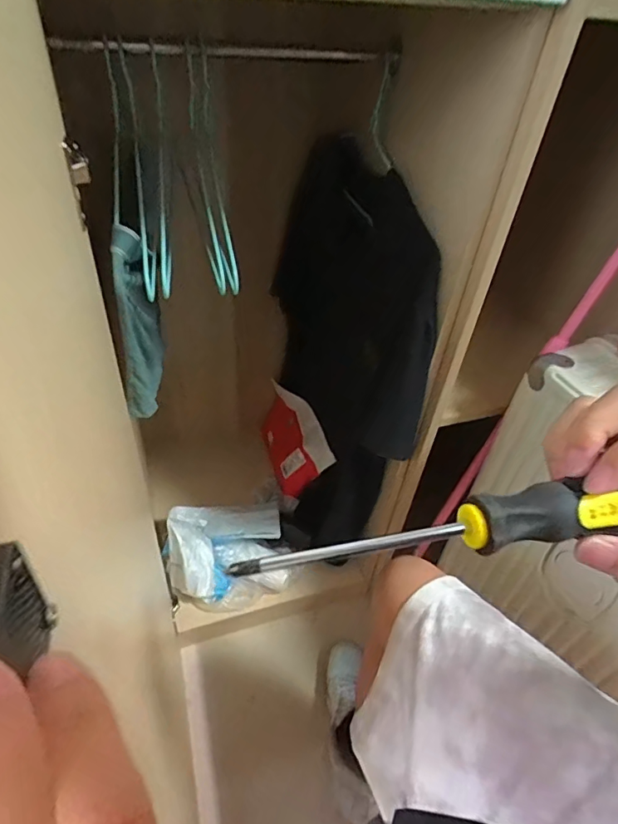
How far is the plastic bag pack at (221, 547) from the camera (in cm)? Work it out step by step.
Edges: (167, 570), (297, 571)
Actual size ~ 26.9 cm
Size in the image = sqrt((297 - 167)**2 + (571 - 570)**2) = 130 px
Focal length ~ 500 px
Distance = focal length * actual size / size in the image = 500 * 26.9 / 130 = 103.5 cm
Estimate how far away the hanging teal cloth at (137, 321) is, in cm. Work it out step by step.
Edges: (127, 227), (149, 418)
Actual size ~ 23.3 cm
Size in the image = sqrt((149 - 127)**2 + (418 - 227)**2) = 192 px
Distance = focal length * actual size / size in the image = 500 * 23.3 / 192 = 60.7 cm
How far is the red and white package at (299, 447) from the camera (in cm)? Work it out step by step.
Edges: (274, 384), (316, 478)
Actual size ~ 25.3 cm
Size in the image = sqrt((316 - 274)**2 + (478 - 384)**2) = 103 px
Distance = focal length * actual size / size in the image = 500 * 25.3 / 103 = 122.8 cm
